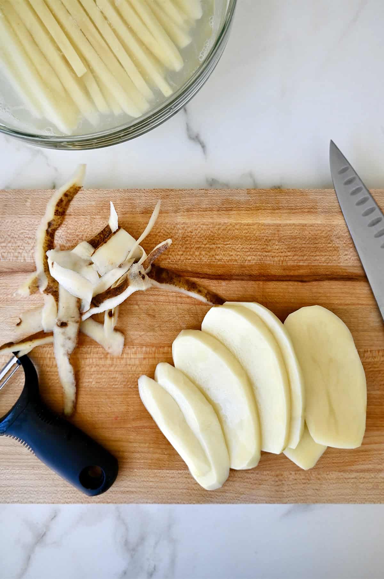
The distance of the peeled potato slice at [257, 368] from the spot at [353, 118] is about 21.3 cm.
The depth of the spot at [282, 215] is 43.2 cm.
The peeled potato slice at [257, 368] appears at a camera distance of 40.3 cm.
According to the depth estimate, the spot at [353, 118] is 45.1 cm from the camera.
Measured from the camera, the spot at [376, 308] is 42.7 cm away.
